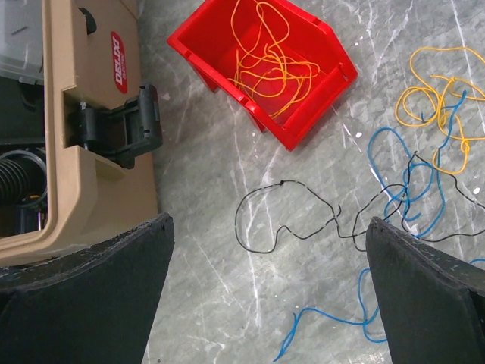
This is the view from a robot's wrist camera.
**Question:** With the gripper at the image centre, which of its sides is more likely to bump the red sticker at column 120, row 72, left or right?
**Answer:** left

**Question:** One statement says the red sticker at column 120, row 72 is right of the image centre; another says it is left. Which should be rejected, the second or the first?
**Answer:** the first

